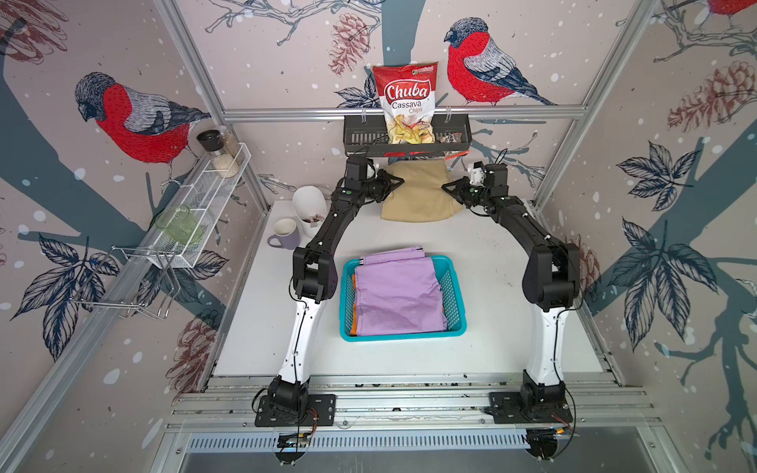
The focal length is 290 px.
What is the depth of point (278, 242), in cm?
104.8
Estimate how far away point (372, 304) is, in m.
0.869
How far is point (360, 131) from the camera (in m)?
0.956
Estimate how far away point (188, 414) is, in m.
0.760
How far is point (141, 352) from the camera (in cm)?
66.7
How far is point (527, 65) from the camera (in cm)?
86.7
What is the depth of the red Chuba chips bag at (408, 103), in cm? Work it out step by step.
Actual size ≈ 15.6 cm
Edge pixels: (381, 103), (434, 103)
Size in the image = 434 - 381 = 53 px
Distance = focal length * actual size / size in the image = 290 * 15.6 / 53 = 85.4 cm
